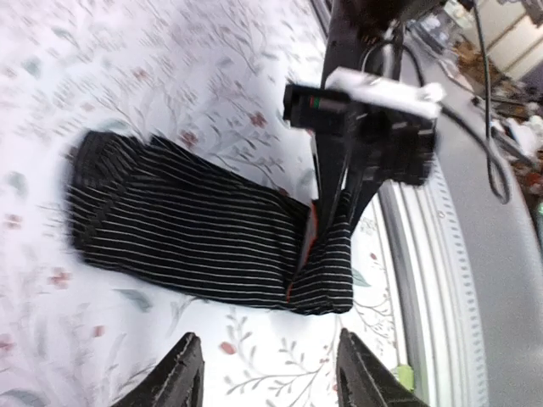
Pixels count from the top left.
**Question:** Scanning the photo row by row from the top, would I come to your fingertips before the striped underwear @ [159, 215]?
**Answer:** No.

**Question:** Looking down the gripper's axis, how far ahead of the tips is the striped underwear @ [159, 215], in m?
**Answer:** About 0.100 m.

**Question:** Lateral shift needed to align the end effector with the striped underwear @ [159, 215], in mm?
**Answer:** Left: 75 mm.

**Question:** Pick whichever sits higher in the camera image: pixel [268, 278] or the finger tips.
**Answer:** Pixel [268, 278].

